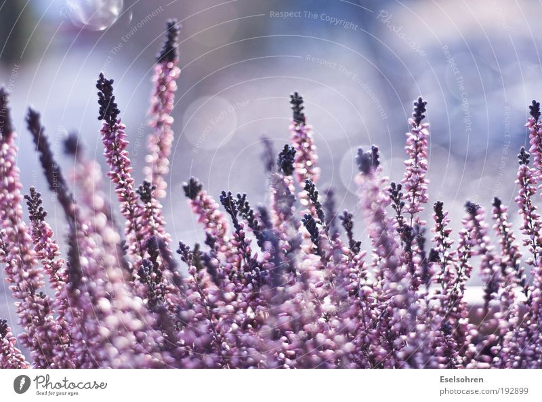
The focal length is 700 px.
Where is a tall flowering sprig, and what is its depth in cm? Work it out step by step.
Pixel: (120, 165)
Edge pixels: (100, 73), (139, 260)
Span in the image = sqrt((139 - 100)**2 + (260 - 73)**2) = 191 px
Physical span ~ 8.3 cm
Distance = focal length * physical span / span in the image = 700 * 8.3 / 191 = 30.4 cm
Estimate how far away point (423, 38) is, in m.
0.345
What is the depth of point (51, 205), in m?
0.334
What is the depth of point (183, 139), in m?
0.340
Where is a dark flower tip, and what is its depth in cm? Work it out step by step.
Pixel: (106, 100)
Edge pixels: (101, 72), (111, 126)
Span in the image = sqrt((111 - 101)**2 + (126 - 72)**2) = 55 px
Physical span ~ 2.5 cm
Distance = focal length * physical span / span in the image = 700 * 2.5 / 55 = 31.8 cm
